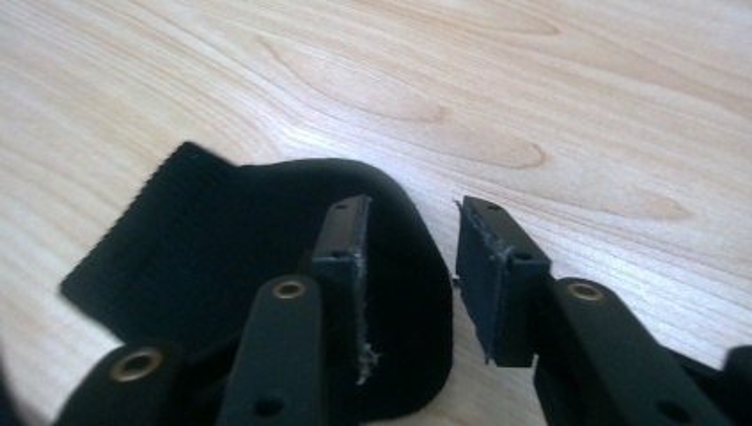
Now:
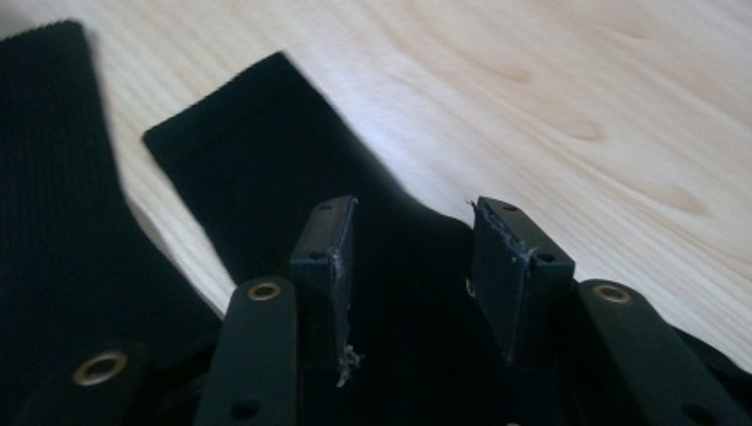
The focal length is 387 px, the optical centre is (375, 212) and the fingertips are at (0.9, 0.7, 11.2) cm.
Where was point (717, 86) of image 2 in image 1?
[657, 61]
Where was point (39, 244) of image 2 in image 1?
out of view
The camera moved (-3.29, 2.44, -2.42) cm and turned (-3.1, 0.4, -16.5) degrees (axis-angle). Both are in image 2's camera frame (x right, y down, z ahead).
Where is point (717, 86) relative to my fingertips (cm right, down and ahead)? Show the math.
In image 1: (657, 61)
Lens distortion: small
Corrected for the turn = (657, 61) rotated by (3.1, -0.4, 16.5) degrees = (692, 125)
Shift in y = 125 - 86 = 39 px
Pixels from centre = 125 - 212 = -87 px
Depth = (focal length × move down - pixels from centre × move ahead) / shift = (387 × 2.44 - (-87) × (-2.42)) / 39 = (944.28 - 210.54) / 39 = 733.74 / 39 = 18.8 cm
Right of the camera ≈ 16.8 cm
Down from the camera ≈ -6.2 cm
From the fingertips = (right, down, depth) - fingertips = (16.8, -6.2, 18.8) - (0.9, 0.7, 11.2) = (15.9, -6.9, 7.6) cm
Between the fingers? no
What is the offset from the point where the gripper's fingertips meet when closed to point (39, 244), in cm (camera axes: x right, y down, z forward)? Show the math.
In image 1: out of view, so can't triangulate
Depth by eye ≈ 14.5 cm
Right of the camera = (x - centre x) × depth / focal length = (39 - 375) × 14.5 / 387 = -12.6 cm
Down from the camera = (y - centre y) × depth / focal length = (244 - 212) × 14.5 / 387 = 1.2 cm
From the fingertips = (right, down, depth) - fingertips = (-12.6, 1.2, 14.5) - (0.9, 0.7, 11.2) = (-13.5, 0.5, 3.3) cm
Between the fingers? no
